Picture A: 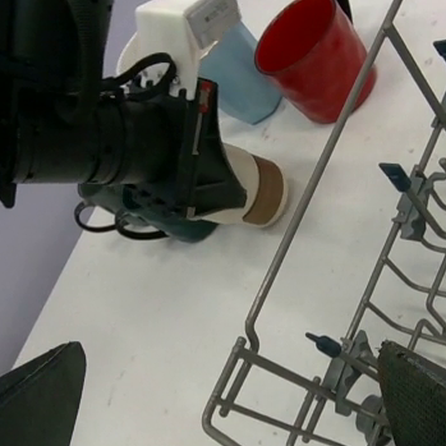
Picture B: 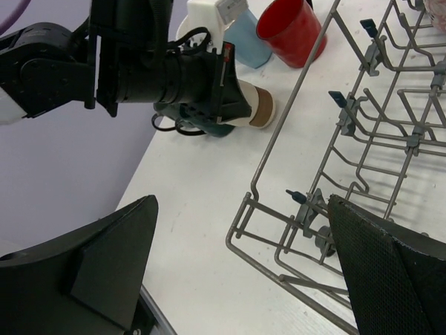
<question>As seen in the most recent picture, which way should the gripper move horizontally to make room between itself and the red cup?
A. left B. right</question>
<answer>A.</answer>
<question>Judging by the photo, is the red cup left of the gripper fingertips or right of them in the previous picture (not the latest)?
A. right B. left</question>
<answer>A.</answer>
